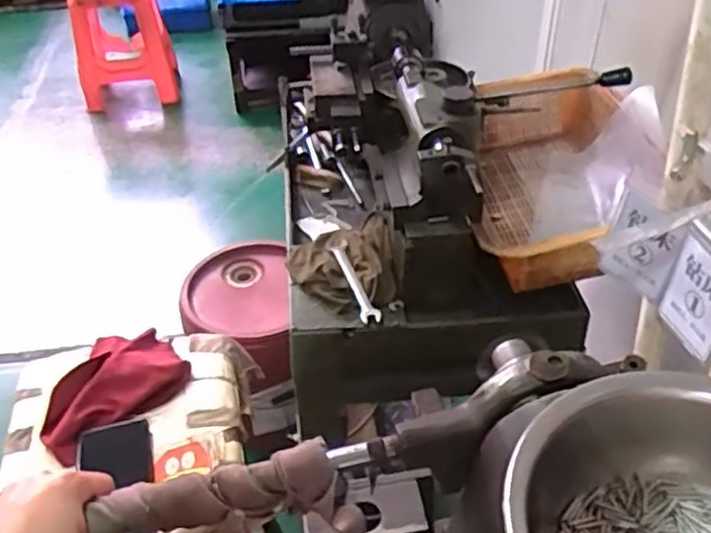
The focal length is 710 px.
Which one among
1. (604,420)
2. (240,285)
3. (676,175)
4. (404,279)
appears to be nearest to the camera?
(604,420)

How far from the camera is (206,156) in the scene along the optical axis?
2902 millimetres

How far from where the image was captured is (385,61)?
3.552 ft

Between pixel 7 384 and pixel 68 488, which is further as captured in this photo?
pixel 7 384

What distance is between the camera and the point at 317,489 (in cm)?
46.1

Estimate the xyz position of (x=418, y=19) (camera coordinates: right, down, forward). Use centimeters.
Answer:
(9.7, -38.0, 109.5)

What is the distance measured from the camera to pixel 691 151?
1.768 ft

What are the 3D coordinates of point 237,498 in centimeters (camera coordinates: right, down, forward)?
(-7.7, 15.2, 46.4)

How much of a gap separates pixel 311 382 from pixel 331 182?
39.2cm

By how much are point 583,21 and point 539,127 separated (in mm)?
379

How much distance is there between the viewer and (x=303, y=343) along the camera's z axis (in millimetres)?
874

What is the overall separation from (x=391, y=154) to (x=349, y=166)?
0.278 metres

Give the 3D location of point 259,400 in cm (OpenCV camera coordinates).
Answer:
(-19.5, 27.1, 143.8)

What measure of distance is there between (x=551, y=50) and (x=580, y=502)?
129.2 cm

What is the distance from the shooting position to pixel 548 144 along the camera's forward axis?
119.9 cm

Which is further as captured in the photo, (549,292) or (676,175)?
(549,292)

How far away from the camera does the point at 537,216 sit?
1045 mm

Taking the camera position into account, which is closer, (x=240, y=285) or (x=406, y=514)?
(x=406, y=514)

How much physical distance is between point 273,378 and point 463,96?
2.610ft

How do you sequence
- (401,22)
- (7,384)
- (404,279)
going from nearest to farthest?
(404,279), (401,22), (7,384)

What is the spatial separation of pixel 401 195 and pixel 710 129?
40.7cm

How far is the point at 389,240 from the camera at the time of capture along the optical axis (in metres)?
0.943

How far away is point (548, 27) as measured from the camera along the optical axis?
1515 mm
